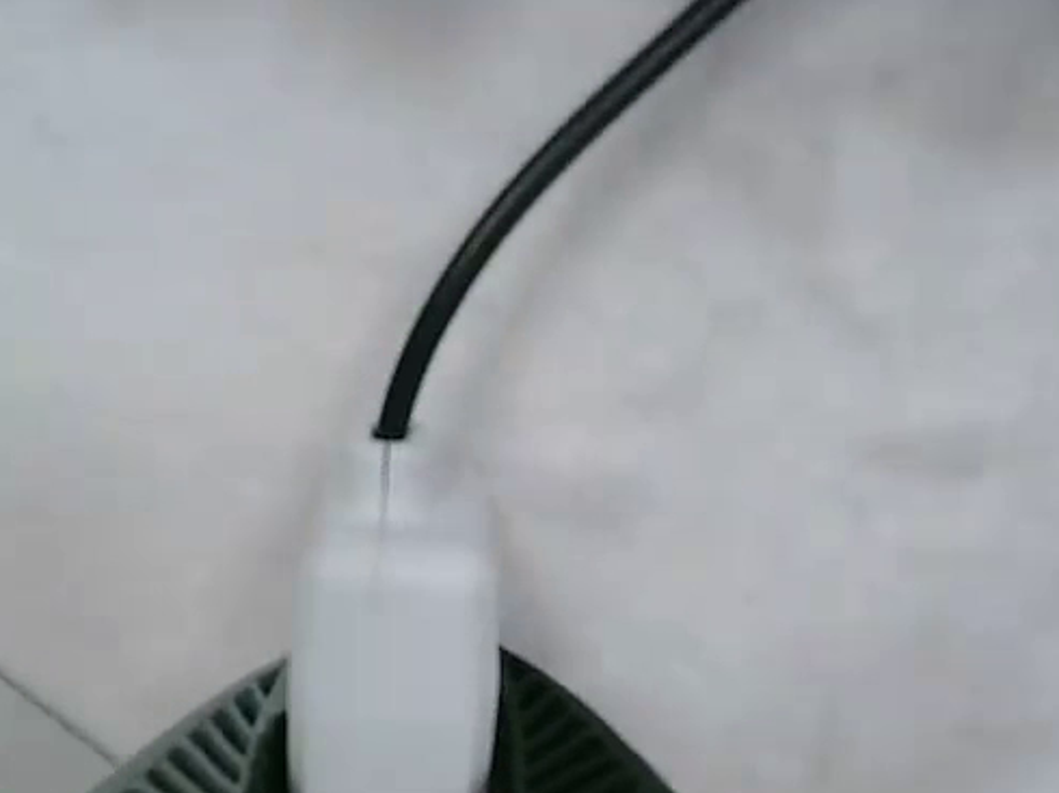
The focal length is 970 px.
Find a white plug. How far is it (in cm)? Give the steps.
Pixel: (392, 662)
Edges: (288, 689), (498, 689)
Apparent size = 498 - 288 = 210 px
Real size ≈ 2.2 cm
Depth = focal length · real size / apparent size = 970 · 2.2 / 210 = 10.2 cm
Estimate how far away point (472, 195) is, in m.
0.10
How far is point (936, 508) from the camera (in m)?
0.11
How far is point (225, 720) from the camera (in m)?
0.11
